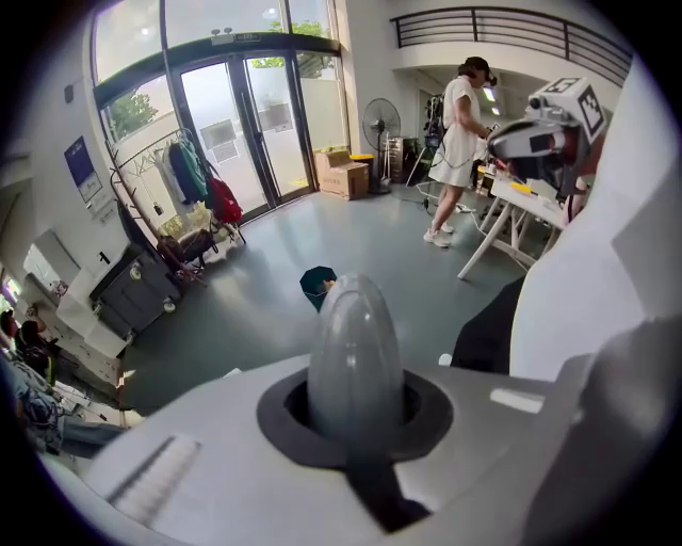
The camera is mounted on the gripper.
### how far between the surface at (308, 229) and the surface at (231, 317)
48.6 inches

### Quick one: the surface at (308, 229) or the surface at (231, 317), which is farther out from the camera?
the surface at (308, 229)

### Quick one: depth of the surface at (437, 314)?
38.4 inches

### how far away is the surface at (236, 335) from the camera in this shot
40.0 inches

